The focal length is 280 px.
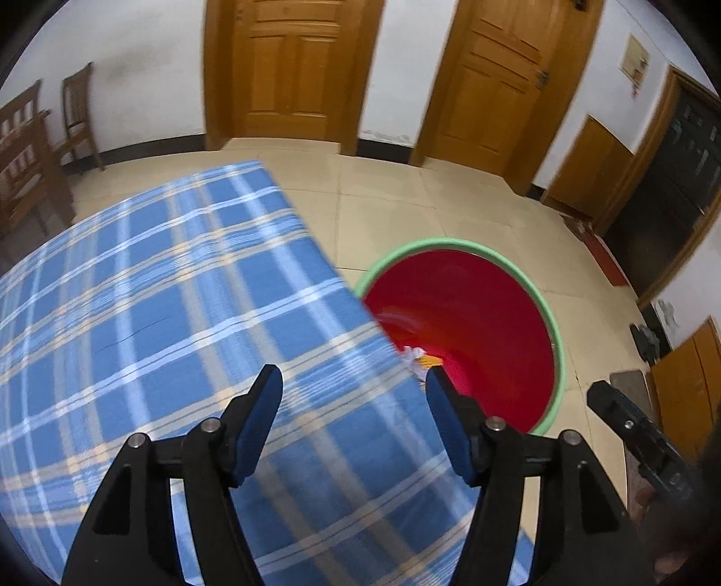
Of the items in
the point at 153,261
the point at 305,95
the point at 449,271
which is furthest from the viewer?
the point at 305,95

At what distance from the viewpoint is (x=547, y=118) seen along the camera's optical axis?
1.31m

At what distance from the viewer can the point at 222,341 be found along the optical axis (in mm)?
175

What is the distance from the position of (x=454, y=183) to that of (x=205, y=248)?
1.74 metres

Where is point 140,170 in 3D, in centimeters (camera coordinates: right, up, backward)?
(-143.9, 84.7, -127.0)

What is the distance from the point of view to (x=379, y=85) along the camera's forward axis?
121.4 cm

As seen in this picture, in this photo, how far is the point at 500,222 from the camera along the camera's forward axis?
1431mm

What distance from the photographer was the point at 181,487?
111mm

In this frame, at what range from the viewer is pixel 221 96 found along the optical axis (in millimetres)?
1230

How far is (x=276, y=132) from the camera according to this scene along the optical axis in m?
1.60

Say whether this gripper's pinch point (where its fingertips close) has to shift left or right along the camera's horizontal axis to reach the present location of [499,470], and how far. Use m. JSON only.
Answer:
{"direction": "right", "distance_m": 0.037}

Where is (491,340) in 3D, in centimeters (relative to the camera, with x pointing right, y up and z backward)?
(19.7, -6.2, -36.9)

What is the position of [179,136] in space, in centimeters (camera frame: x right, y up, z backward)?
(-118.4, 107.6, -133.2)

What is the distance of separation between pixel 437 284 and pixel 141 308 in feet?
1.10

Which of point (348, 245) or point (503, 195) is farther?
point (503, 195)

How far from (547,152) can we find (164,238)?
2.21 metres

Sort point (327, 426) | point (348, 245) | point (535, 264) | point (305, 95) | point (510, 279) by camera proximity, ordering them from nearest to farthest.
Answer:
point (327, 426) < point (510, 279) < point (348, 245) < point (535, 264) < point (305, 95)

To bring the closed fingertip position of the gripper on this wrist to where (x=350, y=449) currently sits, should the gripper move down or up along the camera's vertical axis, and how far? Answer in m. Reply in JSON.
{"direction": "down", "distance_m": 0.055}

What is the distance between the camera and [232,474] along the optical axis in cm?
5.9

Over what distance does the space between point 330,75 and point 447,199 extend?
3.519ft

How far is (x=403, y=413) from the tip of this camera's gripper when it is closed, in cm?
6.1

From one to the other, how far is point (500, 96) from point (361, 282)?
2.03m

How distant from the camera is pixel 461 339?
1.399ft

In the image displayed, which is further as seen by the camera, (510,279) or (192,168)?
(192,168)

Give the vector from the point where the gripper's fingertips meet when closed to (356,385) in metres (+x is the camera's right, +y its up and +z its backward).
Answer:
(0.000, -0.022, -0.042)

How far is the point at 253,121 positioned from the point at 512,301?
6.331 feet

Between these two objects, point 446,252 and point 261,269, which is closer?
point 261,269
